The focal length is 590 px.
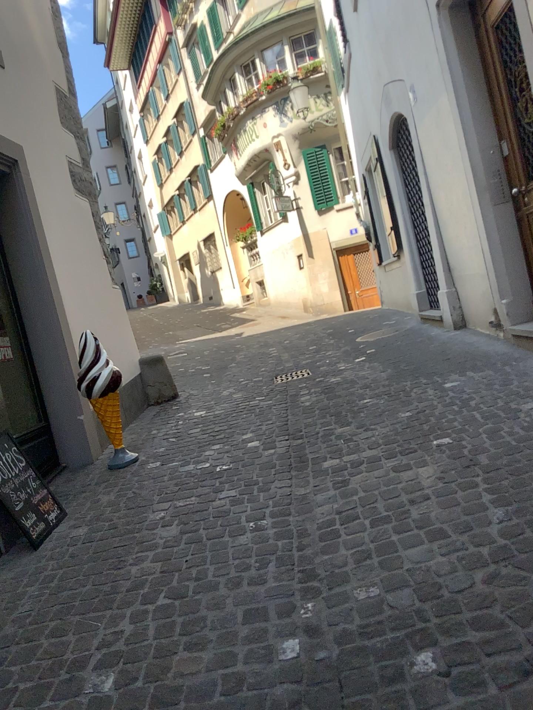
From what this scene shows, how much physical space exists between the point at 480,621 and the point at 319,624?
0.51 meters

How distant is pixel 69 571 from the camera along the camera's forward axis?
270 centimetres

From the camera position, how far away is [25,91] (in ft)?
15.7

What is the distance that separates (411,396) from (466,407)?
586 mm

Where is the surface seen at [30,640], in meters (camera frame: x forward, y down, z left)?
(2.23, 1.08, 0.89)

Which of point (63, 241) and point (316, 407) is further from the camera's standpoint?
point (63, 241)

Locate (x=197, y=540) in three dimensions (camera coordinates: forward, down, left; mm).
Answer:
(2715, 863, 323)

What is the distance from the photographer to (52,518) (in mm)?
3219

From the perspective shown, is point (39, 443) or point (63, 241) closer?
point (39, 443)

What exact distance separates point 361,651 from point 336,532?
0.74 metres

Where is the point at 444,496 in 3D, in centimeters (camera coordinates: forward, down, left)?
(253, 61, -76)

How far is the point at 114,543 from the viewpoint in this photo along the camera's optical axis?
9.45 ft

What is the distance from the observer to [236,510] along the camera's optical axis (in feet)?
9.68

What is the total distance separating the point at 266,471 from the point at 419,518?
114 centimetres

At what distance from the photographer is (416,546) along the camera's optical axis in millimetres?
2229

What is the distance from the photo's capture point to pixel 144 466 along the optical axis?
13.1 feet

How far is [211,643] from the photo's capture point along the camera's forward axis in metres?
1.97

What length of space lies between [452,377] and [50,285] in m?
2.99

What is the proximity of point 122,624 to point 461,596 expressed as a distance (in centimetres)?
121

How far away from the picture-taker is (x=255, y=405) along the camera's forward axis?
4926 millimetres
